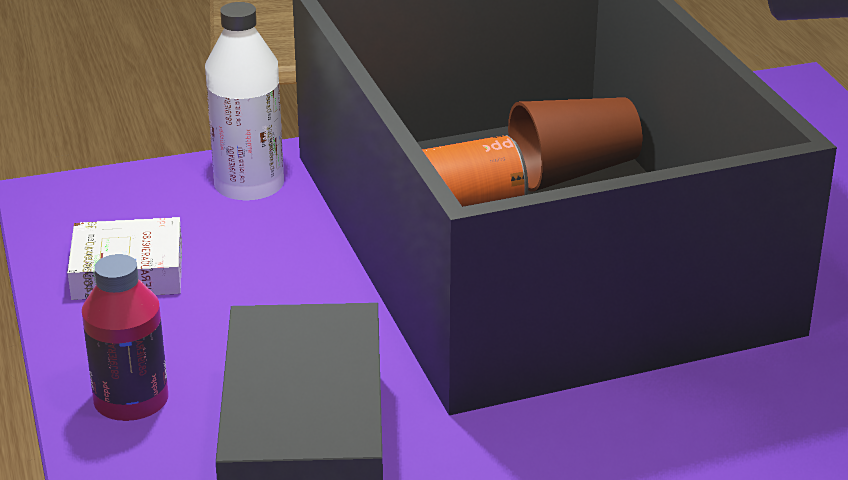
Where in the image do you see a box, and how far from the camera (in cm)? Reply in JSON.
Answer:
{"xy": [133, 240], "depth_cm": 141.7}

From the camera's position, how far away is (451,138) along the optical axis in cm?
161.0

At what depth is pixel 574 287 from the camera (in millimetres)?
1245

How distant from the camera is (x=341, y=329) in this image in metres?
1.242

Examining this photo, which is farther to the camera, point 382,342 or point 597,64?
point 597,64

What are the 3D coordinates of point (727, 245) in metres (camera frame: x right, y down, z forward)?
(0.224, 0.004, 1.274)

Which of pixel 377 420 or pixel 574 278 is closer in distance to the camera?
pixel 377 420

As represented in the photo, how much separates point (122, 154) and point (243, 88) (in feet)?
5.873

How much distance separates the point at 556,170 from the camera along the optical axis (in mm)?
1493

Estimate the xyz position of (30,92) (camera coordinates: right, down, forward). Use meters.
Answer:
(-0.778, -0.291, 3.411)

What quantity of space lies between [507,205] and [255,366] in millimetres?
208

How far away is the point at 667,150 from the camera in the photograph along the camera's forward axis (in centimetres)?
150.7

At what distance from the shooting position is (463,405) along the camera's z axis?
4.161 feet

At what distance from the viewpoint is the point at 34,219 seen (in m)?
1.496

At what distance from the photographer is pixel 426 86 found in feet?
5.170

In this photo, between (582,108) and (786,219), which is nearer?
(786,219)

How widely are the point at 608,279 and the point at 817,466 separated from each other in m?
0.198

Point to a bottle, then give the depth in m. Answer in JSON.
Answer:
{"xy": [244, 109], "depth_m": 1.474}

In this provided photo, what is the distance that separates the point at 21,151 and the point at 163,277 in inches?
75.34
